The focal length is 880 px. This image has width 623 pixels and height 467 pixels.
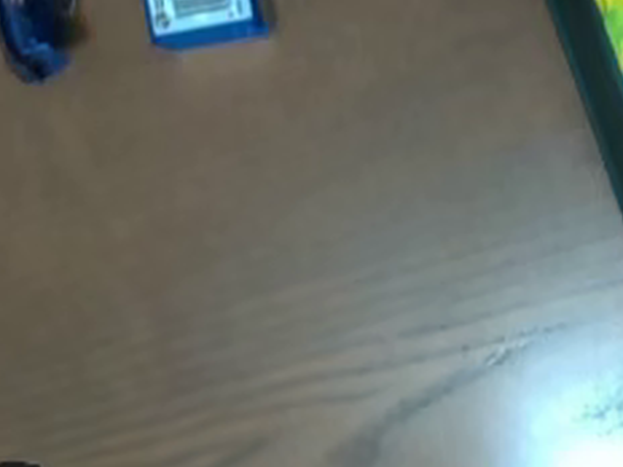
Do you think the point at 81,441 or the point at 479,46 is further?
the point at 81,441

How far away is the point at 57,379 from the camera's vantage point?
1.168ft

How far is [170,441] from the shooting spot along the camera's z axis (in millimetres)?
350

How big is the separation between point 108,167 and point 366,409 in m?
0.132

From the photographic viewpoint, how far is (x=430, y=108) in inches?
12.13

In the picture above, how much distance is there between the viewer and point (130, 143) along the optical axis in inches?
13.19

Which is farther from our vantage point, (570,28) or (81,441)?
(81,441)

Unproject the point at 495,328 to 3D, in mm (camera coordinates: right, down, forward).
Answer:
(68, 35, 315)

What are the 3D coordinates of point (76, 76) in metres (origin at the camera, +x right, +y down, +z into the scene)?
(-0.085, -0.058, 0.336)

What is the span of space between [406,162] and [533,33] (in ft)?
0.210

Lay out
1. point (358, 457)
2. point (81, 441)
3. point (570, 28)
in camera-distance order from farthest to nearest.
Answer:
point (81, 441), point (358, 457), point (570, 28)

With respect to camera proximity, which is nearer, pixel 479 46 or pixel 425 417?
pixel 479 46

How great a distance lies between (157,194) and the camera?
33.6 centimetres

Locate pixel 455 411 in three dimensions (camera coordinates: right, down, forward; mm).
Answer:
(54, 66, 323)

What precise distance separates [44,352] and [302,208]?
0.117 meters

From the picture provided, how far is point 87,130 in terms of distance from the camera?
338 mm

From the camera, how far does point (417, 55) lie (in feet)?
1.005

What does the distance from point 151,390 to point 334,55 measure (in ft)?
0.477

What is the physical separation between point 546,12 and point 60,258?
0.665 ft

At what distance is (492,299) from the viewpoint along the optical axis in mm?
313

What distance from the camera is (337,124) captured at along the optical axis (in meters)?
0.317

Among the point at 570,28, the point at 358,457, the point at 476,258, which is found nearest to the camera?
the point at 570,28

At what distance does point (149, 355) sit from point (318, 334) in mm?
66
